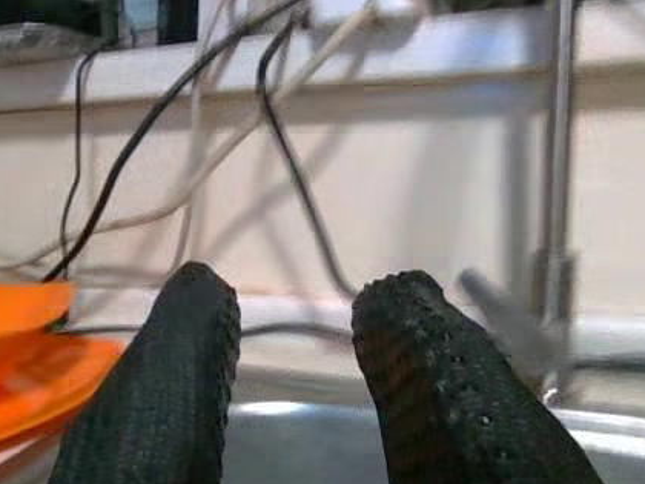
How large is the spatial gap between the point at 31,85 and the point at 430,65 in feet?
1.12

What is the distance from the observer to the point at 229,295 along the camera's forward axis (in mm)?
96

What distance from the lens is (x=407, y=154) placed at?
0.46 metres

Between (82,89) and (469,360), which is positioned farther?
(82,89)

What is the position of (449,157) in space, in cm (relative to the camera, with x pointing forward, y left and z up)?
(45.4, -8.9, 6.0)

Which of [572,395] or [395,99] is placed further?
[395,99]

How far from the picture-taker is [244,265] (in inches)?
20.41

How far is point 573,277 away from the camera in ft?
1.26

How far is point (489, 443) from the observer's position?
0.211 ft

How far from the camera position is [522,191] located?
44.4 cm

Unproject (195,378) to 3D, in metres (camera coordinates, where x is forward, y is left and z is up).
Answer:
(0.069, 0.014, -0.016)

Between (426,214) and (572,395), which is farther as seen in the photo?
(426,214)

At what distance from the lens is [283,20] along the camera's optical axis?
0.46m

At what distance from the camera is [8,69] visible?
527 millimetres

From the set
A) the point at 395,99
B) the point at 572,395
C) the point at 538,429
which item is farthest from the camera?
the point at 395,99

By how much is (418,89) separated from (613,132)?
0.426ft

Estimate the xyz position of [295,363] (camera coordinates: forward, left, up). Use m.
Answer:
(0.456, 0.021, -0.090)

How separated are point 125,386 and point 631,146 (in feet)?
1.38

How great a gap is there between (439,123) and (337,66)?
8.4 centimetres

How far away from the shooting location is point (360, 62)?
0.43 metres

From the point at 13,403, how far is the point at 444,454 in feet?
1.26

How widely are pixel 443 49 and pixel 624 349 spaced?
232 mm

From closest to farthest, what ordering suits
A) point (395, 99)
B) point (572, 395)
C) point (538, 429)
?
point (538, 429) < point (572, 395) < point (395, 99)
